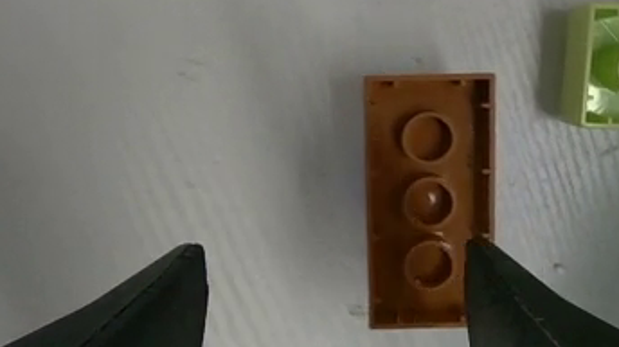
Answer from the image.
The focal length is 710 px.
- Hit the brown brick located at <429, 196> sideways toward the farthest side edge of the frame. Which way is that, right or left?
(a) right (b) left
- b
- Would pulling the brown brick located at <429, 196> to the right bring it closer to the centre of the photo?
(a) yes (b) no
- b
